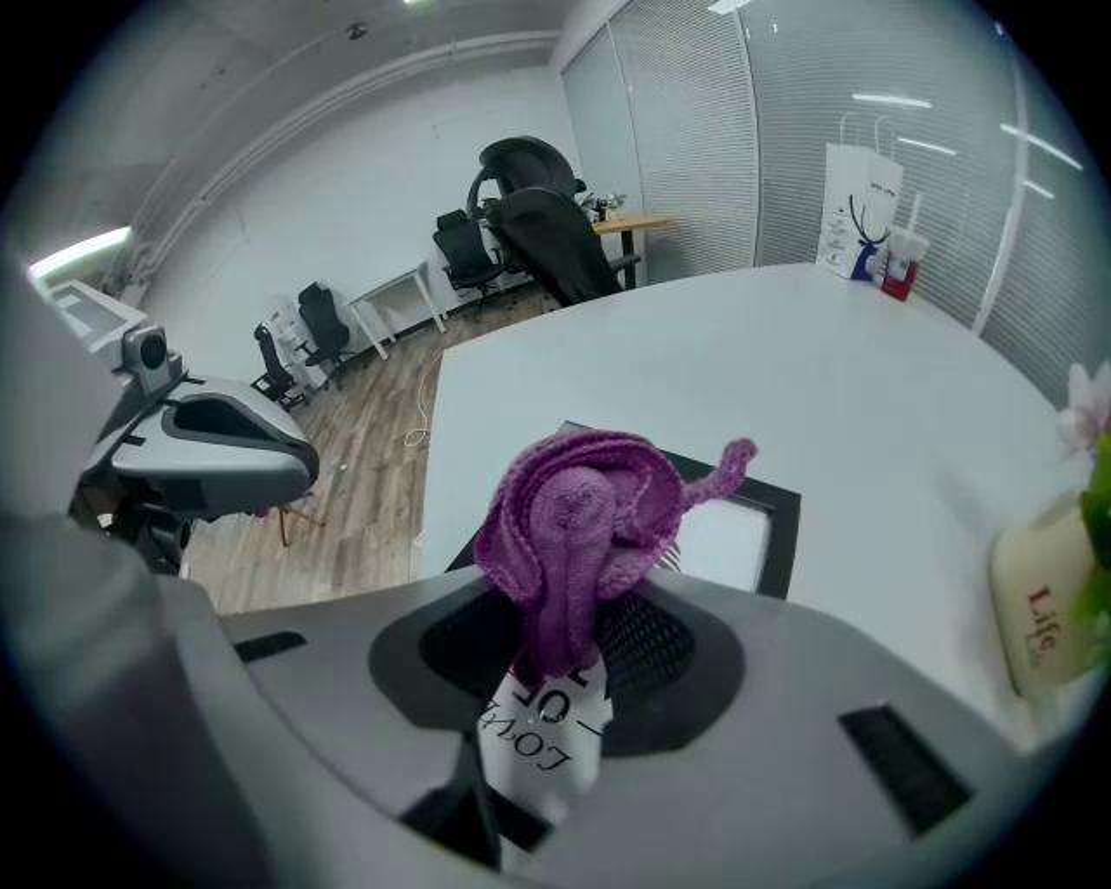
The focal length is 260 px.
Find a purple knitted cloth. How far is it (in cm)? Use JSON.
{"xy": [587, 511], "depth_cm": 8.2}
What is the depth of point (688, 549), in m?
0.117
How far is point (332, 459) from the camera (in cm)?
158.8
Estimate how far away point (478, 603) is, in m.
0.070
